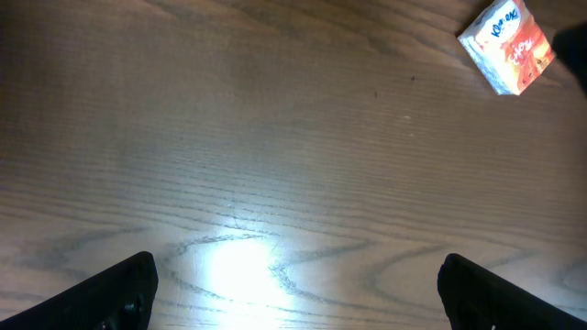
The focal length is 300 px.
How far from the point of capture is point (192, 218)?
270 millimetres

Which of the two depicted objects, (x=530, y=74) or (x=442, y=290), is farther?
(x=530, y=74)

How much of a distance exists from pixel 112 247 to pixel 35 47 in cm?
17.4

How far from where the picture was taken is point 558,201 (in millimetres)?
322

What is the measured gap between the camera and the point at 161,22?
236 millimetres

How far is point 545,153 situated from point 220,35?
1.125ft

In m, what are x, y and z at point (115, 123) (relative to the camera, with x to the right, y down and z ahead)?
(-0.150, -0.035, 0.246)

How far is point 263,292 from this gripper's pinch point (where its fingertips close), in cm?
22.2

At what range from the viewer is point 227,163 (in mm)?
265

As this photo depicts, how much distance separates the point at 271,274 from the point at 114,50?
239 millimetres

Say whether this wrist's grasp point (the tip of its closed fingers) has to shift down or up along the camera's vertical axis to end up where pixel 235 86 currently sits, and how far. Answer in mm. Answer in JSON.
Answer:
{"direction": "up", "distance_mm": 101}

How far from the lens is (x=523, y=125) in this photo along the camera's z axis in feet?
0.980

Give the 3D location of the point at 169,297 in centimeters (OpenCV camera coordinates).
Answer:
(-12.1, 12.6, 28.2)

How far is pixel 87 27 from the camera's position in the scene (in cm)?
23.0

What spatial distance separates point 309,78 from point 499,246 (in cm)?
27.4

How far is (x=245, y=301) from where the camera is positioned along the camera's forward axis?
294mm

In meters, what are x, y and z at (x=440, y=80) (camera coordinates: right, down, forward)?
(0.136, -0.080, 0.277)

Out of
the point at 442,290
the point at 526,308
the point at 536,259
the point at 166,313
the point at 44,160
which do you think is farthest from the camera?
the point at 536,259

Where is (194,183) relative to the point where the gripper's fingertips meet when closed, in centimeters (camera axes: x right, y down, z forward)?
(-8.9, -1.8, 16.9)

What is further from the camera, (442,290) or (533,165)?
(533,165)

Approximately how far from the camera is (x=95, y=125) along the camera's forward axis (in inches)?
9.61

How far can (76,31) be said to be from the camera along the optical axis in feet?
0.752

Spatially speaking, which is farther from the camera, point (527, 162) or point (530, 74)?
point (527, 162)

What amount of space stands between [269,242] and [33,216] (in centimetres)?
20.3

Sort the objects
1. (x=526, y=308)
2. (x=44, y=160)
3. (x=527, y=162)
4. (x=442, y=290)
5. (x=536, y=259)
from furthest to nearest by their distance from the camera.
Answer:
(x=536, y=259) → (x=527, y=162) → (x=44, y=160) → (x=442, y=290) → (x=526, y=308)

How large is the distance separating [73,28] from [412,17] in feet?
0.915

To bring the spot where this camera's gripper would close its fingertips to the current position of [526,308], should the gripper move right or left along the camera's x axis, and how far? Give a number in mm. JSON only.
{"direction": "right", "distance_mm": 49}
